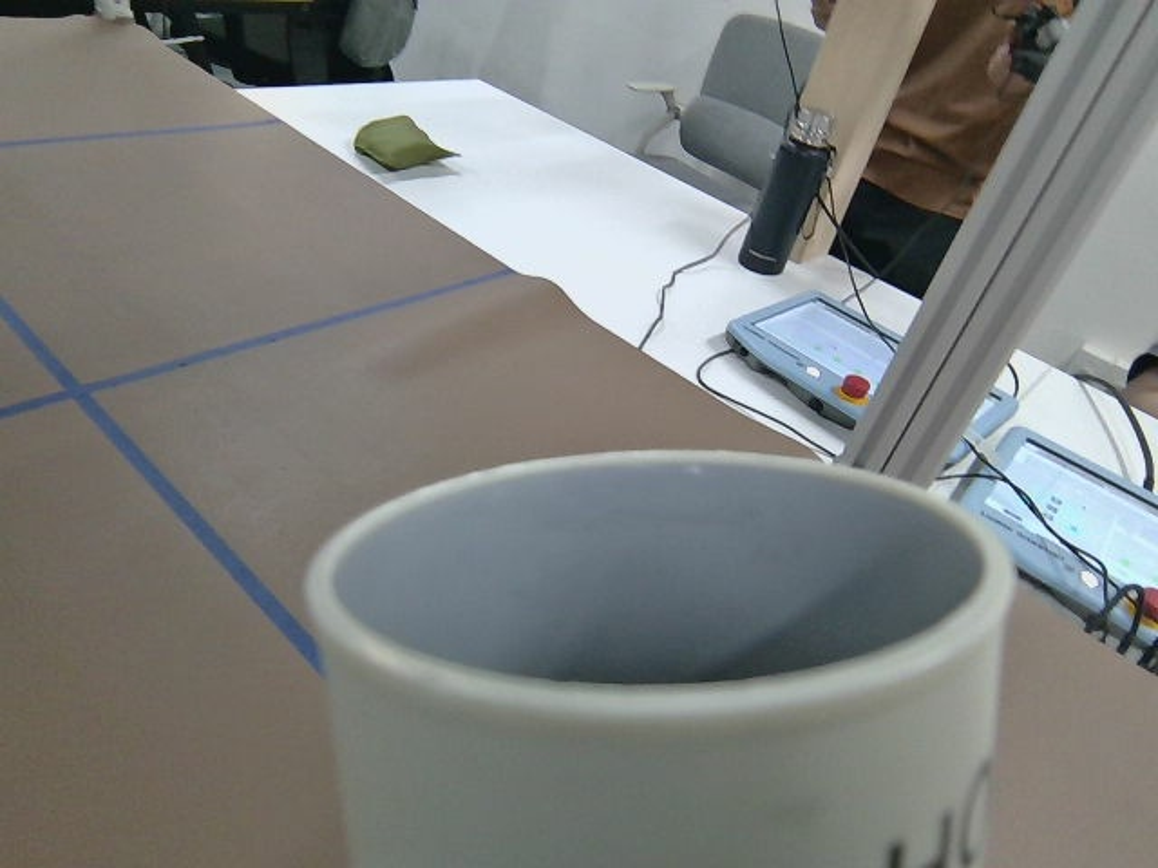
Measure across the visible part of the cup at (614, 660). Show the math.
True size ~ 7.3 cm
Opposite edges: (322, 660), (999, 660)
Size in pixels = 999 - 322 = 677 px
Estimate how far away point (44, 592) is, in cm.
42.1
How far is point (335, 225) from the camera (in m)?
0.814
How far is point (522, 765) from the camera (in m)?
0.075
